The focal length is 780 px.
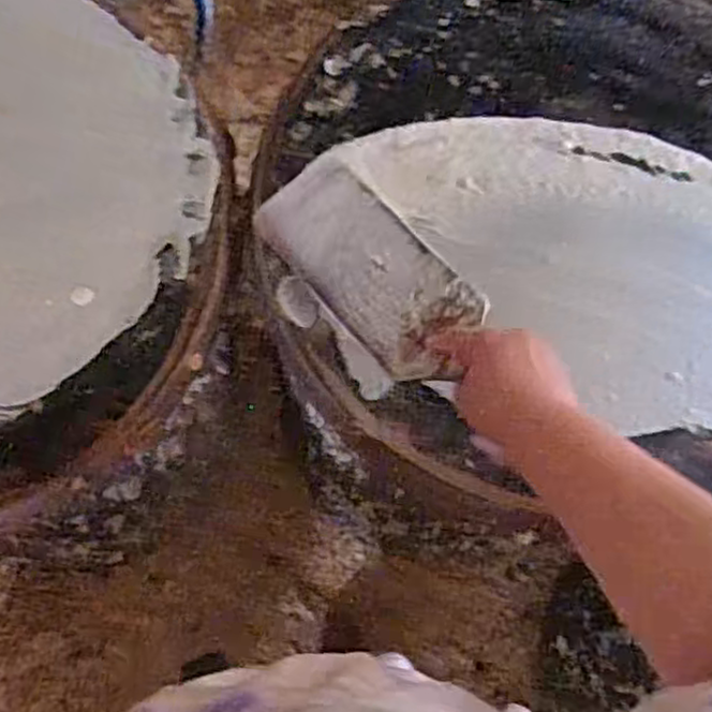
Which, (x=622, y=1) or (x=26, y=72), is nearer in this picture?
(x=26, y=72)

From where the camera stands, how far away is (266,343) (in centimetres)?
70.2

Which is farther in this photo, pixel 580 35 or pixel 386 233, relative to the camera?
pixel 580 35

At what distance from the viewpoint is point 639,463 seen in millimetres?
493

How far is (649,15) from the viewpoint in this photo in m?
0.80

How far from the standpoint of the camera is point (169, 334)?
68.5 centimetres

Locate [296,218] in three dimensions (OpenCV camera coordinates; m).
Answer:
(-0.054, -0.123, 0.709)

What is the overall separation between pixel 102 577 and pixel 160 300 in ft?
0.80

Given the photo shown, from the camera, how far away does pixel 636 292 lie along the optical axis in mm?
717

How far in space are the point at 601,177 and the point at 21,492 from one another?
577mm

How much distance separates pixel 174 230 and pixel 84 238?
0.08 meters

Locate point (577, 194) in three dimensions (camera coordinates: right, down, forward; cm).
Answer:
(19.9, -14.5, 73.2)

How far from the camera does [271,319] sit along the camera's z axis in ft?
2.31

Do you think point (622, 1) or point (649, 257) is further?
point (622, 1)

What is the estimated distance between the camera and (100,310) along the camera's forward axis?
26.66 inches

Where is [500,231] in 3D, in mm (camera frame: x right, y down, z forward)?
(126, -109, 709)

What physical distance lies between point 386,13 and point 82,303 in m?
0.41

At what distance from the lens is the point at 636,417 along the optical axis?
27.19 inches

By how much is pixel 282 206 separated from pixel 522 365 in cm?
27.2

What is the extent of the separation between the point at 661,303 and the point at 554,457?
0.25m

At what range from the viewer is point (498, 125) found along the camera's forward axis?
29.53 inches
